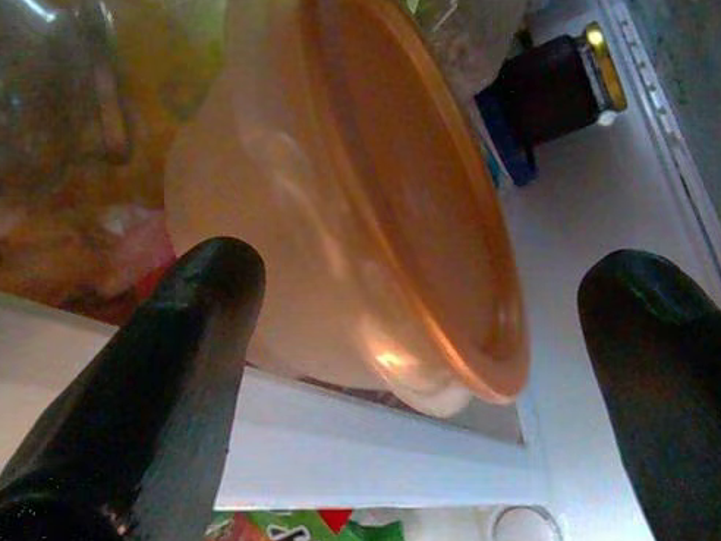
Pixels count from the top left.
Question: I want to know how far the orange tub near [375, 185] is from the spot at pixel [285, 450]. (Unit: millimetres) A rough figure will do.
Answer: About 69 millimeters.

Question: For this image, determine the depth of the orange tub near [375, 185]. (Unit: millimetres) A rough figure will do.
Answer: About 127 millimeters.

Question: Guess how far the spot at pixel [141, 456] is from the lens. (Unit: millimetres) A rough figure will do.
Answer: About 62 millimeters.

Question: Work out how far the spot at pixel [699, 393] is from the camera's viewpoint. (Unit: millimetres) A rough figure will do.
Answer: About 69 millimeters.

